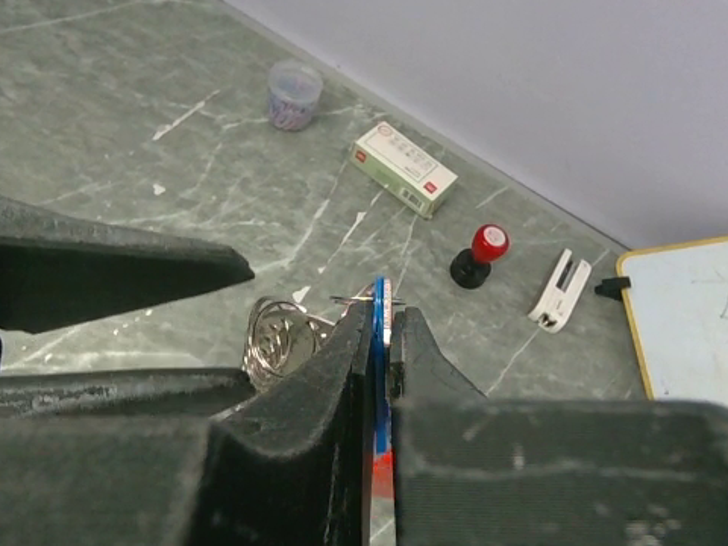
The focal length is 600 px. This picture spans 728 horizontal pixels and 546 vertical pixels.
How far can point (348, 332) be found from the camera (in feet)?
0.411

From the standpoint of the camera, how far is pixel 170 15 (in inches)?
28.90

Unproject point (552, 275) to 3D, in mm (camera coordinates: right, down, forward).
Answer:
(208, 3, 644)

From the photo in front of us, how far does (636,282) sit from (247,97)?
49.5 cm

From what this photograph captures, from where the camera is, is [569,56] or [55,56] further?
[55,56]

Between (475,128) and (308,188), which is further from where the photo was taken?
(475,128)

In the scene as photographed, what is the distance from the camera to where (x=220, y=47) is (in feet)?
2.391

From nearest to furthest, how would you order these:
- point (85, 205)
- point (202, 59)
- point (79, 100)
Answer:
point (85, 205) < point (79, 100) < point (202, 59)

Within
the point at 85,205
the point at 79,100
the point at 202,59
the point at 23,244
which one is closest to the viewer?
the point at 23,244

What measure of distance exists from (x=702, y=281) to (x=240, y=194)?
0.511m

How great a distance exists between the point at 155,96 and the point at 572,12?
45.4 centimetres

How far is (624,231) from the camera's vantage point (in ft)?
2.426

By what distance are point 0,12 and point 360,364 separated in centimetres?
75.2

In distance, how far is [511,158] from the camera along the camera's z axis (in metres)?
0.744

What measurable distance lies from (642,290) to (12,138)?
67.2 centimetres

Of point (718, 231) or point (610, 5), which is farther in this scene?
point (718, 231)

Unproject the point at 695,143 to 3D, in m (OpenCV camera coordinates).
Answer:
(0.358, -0.140, 0.609)

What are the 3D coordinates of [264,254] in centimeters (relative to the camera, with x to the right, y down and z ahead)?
(-9.7, -1.9, 60.0)

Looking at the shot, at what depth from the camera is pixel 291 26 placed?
0.761 m

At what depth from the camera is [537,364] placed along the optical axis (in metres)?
0.613

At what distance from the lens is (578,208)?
0.747m

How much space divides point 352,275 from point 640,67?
365mm

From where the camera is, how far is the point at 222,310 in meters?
0.560
